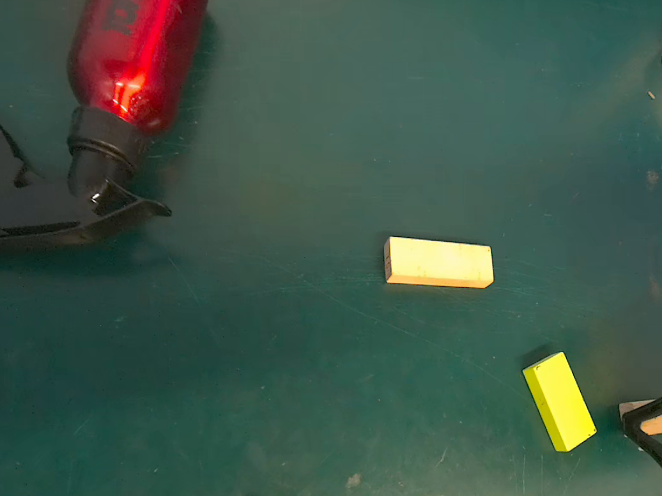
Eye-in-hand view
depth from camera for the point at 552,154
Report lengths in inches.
around 13.8 in
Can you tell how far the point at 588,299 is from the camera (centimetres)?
around 30.9 cm
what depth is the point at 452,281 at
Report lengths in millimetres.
around 280 mm
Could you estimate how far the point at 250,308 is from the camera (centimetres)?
around 26.6 cm
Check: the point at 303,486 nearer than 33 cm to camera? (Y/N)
Y
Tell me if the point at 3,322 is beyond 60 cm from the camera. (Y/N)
N
